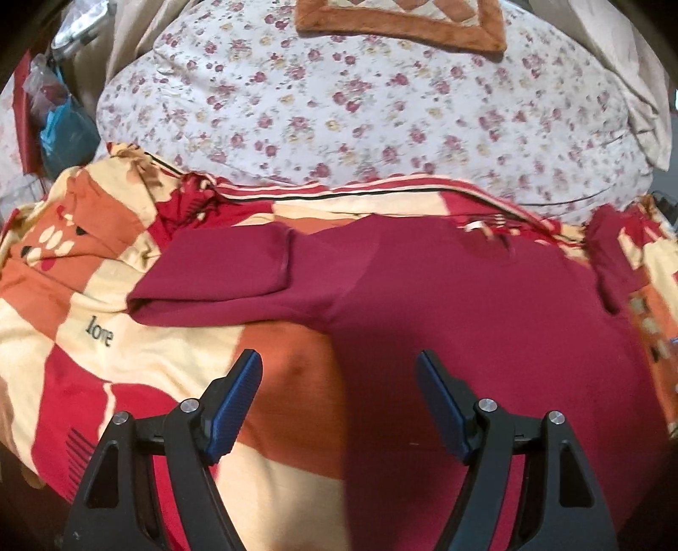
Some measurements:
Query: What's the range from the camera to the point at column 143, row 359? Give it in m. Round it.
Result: 0.17
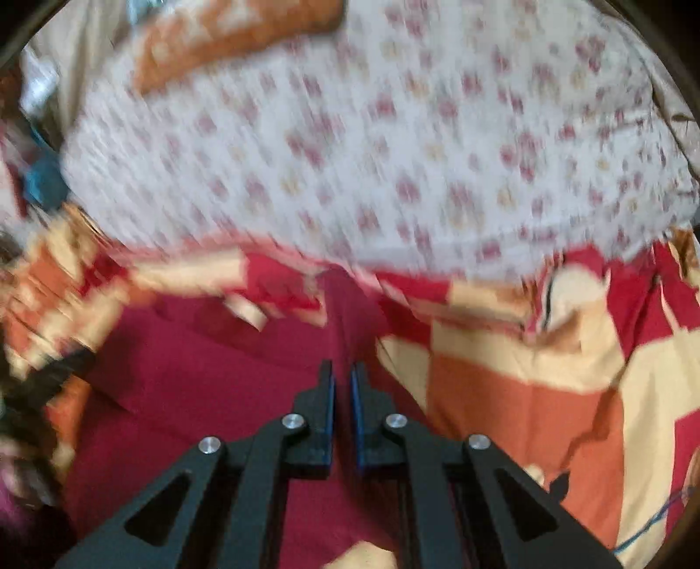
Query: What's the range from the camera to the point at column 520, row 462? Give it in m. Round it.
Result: 0.17
